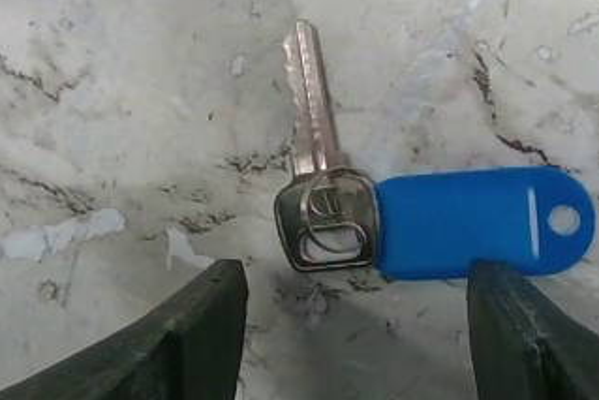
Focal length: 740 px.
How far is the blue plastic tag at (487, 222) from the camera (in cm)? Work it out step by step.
Actual size: about 4.3 cm
Opposite edges: (382, 227), (594, 218)
Size in pixels = sqrt((594 - 382)^2 + (227 - 218)^2) = 212 px
Distance = focal length * actual size / size in pixels = 740 * 4.3 / 212 = 15.0 cm
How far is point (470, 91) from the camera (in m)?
0.149
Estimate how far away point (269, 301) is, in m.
0.165
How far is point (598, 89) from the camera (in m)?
0.143
